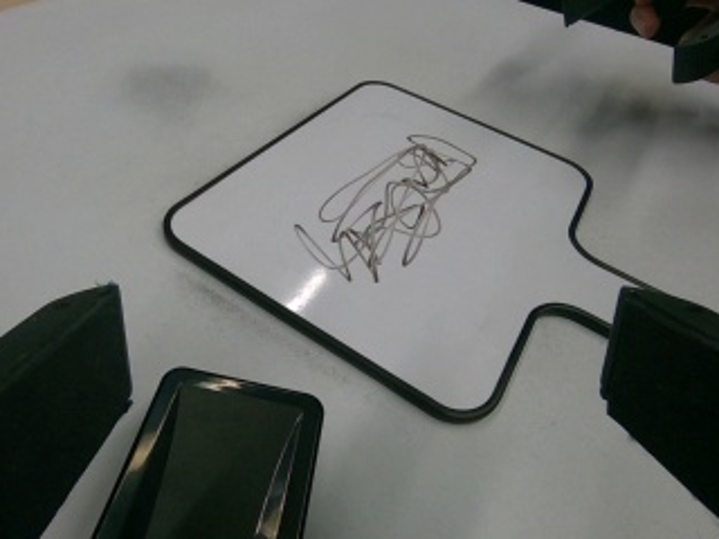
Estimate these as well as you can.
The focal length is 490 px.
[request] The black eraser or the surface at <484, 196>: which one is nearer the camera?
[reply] black eraser
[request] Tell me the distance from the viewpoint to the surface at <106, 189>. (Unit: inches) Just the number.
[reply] 9.0
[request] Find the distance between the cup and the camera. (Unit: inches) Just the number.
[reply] Can't see any cup
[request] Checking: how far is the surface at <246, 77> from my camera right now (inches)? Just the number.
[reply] 12.8
